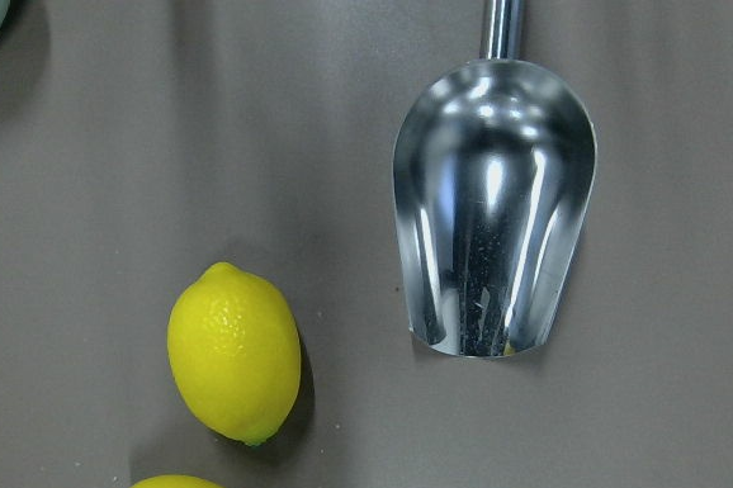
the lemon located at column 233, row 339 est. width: 7.0 cm
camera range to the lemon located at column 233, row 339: 27.4 cm
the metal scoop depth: 28.3 cm
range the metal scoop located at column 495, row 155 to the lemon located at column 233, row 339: 15.2 cm
